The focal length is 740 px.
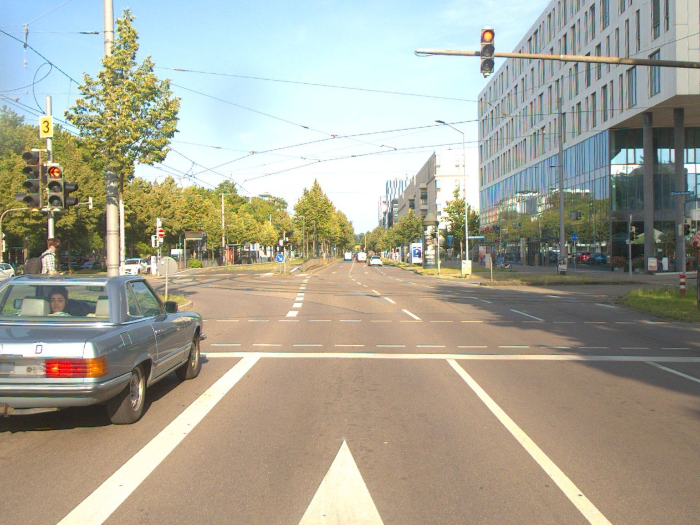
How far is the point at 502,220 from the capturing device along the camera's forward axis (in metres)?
68.8

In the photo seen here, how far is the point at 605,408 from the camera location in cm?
755

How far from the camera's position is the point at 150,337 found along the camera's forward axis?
6.93m

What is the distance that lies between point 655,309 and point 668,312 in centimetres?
87

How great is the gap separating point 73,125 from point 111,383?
1341 cm

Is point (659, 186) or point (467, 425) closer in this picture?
point (467, 425)

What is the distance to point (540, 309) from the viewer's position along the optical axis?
19983mm

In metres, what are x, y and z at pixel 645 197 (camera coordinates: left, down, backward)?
(-20.55, -4.31, -50.86)

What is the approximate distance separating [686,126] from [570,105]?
478 inches

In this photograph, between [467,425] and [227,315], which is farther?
[227,315]

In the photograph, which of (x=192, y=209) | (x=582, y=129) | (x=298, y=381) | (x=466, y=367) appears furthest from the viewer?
(x=192, y=209)

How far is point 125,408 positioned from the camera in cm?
651

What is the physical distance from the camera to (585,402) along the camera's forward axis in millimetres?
7811

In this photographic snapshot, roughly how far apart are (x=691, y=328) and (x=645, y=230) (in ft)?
124

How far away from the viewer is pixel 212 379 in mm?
9293

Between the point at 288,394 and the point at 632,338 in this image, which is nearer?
the point at 288,394

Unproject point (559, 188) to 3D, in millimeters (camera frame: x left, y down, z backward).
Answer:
(-14636, -4914, -51184)

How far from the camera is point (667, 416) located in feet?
23.2

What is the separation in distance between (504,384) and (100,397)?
4.94 m

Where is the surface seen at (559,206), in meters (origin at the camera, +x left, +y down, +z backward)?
(-14.64, -3.73, -51.13)

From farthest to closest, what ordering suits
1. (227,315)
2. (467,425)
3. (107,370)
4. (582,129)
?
(582,129), (227,315), (467,425), (107,370)

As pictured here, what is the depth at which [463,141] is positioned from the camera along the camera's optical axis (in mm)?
50237

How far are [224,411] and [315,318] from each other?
34.4 ft
